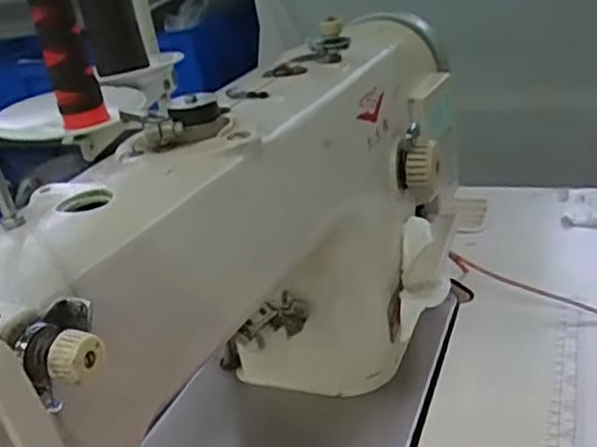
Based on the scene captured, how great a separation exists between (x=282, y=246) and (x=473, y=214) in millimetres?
408

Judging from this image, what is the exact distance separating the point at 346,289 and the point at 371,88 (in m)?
0.137

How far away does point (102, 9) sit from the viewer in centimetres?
63.3

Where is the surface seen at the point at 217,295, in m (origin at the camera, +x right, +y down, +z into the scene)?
(-0.034, 0.030, 0.281)

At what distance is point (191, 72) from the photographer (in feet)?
5.620

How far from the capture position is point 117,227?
0.245 meters

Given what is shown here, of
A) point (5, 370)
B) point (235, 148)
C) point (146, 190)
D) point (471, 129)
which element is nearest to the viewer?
point (5, 370)

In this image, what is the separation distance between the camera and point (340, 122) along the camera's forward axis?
0.381 meters

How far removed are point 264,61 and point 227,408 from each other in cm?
117.2

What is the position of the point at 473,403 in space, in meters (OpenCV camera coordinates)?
(0.115, 0.118, 0.434)

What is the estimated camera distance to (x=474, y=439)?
0.408 metres

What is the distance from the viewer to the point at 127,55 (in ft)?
2.168

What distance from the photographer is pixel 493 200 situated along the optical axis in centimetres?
70.0

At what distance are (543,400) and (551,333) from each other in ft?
0.266

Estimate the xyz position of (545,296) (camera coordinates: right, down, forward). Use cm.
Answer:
(19.6, 5.8, 52.2)

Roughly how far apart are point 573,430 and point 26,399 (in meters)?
0.351

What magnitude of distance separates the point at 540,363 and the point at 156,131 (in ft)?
1.065

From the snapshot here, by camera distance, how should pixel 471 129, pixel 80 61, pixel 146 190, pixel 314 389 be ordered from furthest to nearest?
pixel 471 129
pixel 80 61
pixel 314 389
pixel 146 190

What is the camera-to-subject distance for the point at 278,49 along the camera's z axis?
1.505m

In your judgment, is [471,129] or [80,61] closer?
[80,61]

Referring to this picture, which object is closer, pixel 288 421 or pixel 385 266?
pixel 385 266

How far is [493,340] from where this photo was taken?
1.653 feet

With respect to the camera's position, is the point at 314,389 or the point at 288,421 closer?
the point at 314,389
